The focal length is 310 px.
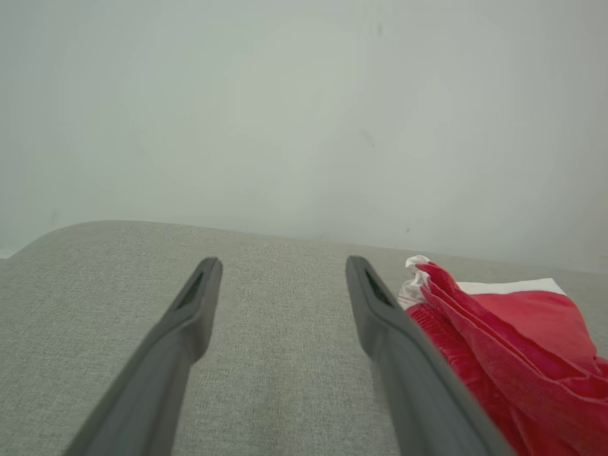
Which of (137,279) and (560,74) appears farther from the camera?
(560,74)

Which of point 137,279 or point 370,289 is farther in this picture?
point 137,279

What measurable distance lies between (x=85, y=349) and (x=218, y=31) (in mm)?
496

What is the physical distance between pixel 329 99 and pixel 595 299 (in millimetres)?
451

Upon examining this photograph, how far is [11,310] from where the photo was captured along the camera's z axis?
229 mm

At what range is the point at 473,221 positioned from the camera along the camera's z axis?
2.205 feet

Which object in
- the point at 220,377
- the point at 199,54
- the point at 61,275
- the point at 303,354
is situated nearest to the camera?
the point at 220,377

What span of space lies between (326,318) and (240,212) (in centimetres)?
42.6

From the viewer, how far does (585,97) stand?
1.841 feet

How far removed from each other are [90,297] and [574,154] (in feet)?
2.619

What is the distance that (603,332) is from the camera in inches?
11.68

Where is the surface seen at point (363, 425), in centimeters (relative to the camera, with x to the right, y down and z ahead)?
(3.5, 11.8, 18.2)

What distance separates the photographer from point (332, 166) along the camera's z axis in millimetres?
602

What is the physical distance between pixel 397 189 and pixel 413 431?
60.4 cm

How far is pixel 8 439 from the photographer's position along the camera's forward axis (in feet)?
0.478

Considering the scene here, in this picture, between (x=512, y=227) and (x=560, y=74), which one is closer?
(x=560, y=74)

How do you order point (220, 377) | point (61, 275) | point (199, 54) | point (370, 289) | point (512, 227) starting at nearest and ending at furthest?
1. point (370, 289)
2. point (220, 377)
3. point (61, 275)
4. point (199, 54)
5. point (512, 227)

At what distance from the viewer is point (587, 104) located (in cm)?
56.6

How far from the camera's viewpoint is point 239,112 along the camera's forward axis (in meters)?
0.550

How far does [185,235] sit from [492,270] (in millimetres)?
368

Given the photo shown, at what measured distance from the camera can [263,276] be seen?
299 mm

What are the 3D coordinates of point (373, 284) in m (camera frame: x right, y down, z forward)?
(0.021, 0.017, 0.094)

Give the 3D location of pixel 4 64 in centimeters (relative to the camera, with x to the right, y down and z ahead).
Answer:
(-53.1, -29.3, 49.6)
